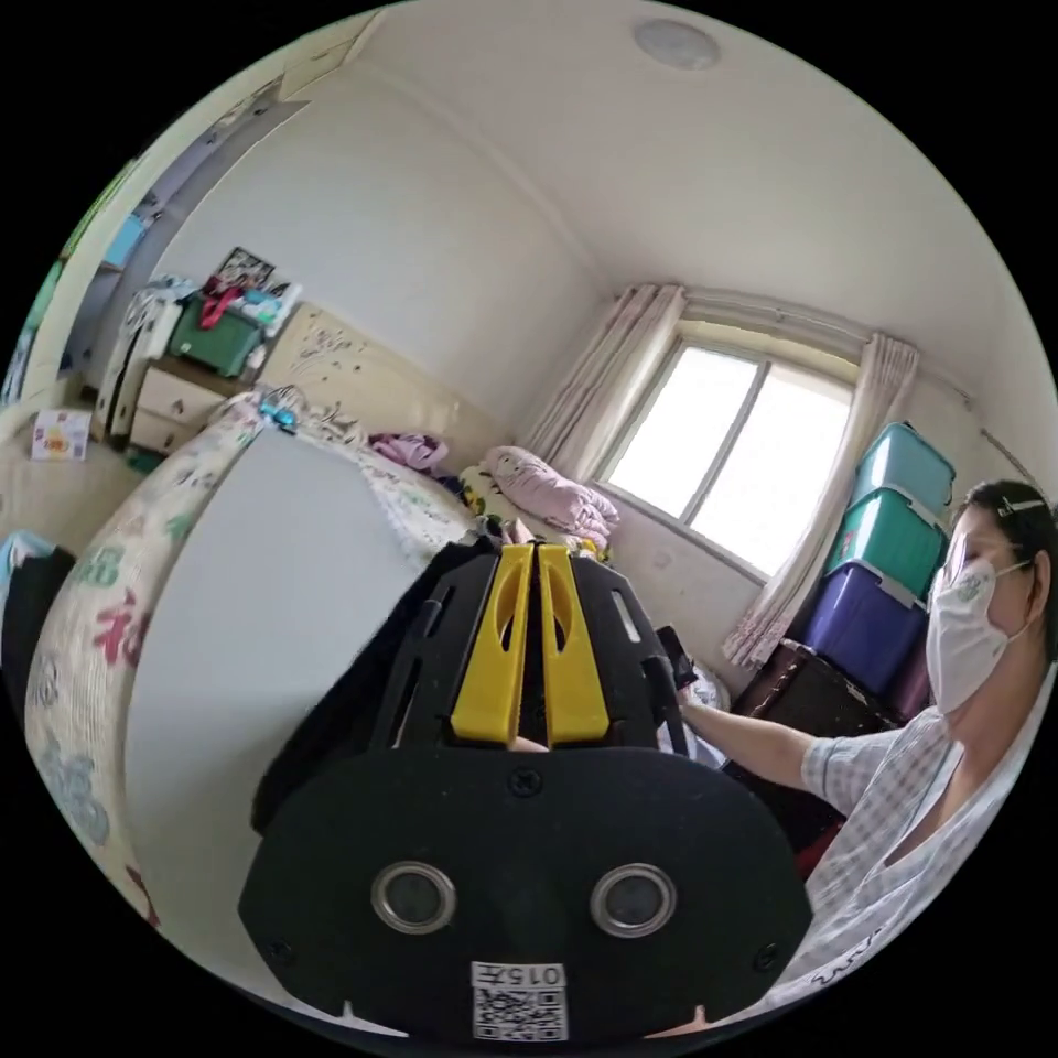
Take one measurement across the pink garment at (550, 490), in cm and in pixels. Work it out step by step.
Actual size ≈ 26.4 cm
Edge pixels: (536, 516), (560, 475)
Apparent size = √((560 − 536)² + (516 − 475)²) = 48 px
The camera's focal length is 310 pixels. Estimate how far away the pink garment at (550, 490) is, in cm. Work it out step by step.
Distance from the camera = focal length × actual size ÷ apparent size = 310 × 26.4 ÷ 48 = 170.5 cm
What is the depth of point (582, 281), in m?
2.428
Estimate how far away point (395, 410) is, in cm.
199.2
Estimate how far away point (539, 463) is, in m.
1.926
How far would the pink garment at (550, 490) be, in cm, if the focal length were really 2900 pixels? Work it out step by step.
Distance from the camera = focal length × actual size ÷ apparent size = 2900 × 26.4 ÷ 48 = 1595.0 cm
